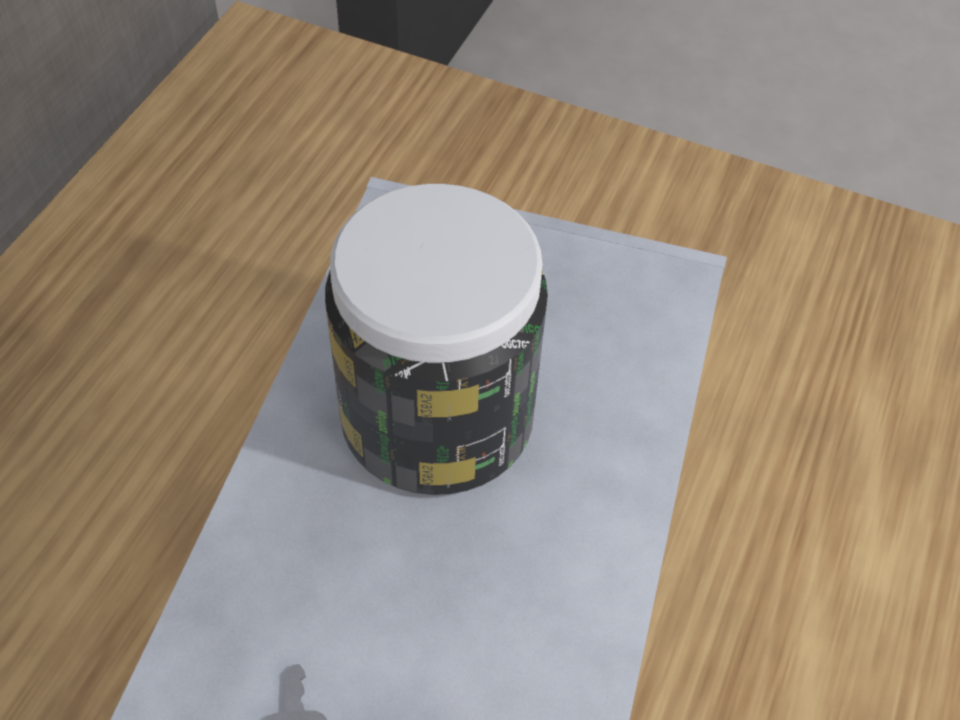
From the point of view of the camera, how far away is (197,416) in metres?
0.787

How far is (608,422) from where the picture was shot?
0.515 metres

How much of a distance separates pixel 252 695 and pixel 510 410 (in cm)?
14.8

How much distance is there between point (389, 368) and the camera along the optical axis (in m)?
0.418

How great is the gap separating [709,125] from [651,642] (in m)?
1.364

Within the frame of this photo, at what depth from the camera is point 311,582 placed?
0.465m

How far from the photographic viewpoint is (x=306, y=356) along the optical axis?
1.748ft

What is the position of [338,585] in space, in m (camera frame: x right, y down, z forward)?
(-0.058, 0.092, 0.465)

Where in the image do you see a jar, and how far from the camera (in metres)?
[436, 336], 0.404 metres

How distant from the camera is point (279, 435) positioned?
507mm

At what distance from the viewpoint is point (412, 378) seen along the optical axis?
16.41 inches

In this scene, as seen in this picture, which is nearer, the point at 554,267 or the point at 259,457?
the point at 259,457

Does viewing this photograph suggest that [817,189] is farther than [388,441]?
Yes

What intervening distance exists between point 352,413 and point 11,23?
0.550 metres

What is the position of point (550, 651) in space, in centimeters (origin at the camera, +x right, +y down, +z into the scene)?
(2.8, 11.5, 45.1)

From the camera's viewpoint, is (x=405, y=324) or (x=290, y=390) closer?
(x=405, y=324)

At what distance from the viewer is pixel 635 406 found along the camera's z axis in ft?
1.709

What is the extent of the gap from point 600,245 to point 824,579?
294mm
